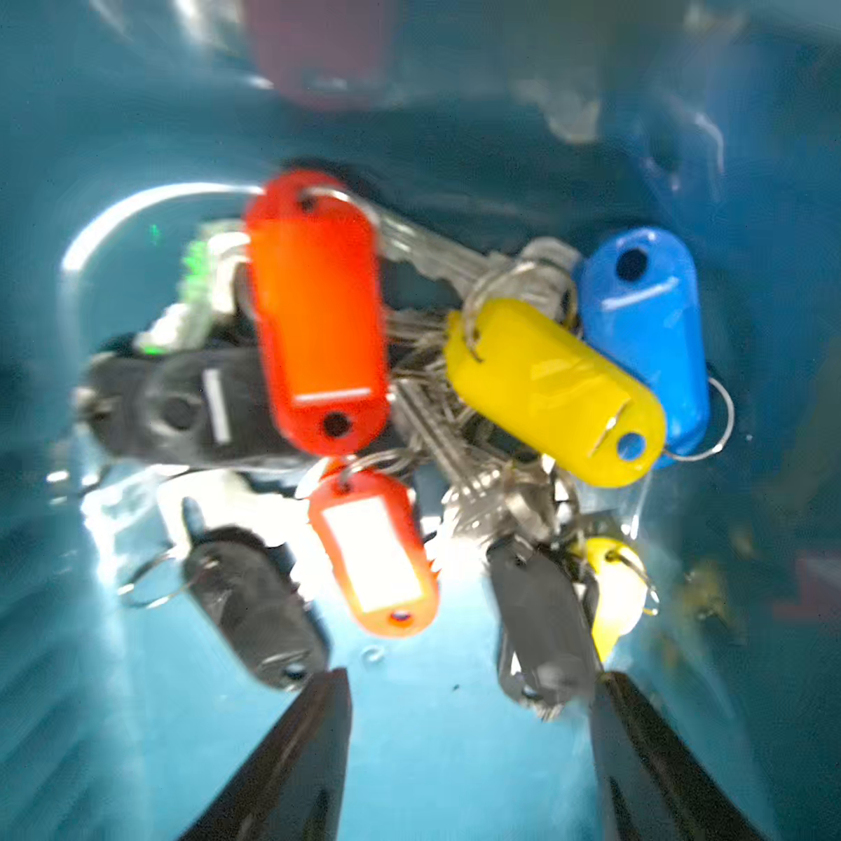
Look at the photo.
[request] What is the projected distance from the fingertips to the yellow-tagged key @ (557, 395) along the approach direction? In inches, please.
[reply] About 0.8 in.
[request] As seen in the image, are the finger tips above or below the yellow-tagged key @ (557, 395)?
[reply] Below.
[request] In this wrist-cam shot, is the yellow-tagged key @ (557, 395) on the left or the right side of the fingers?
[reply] Right.
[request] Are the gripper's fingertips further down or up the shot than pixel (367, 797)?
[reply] Up.
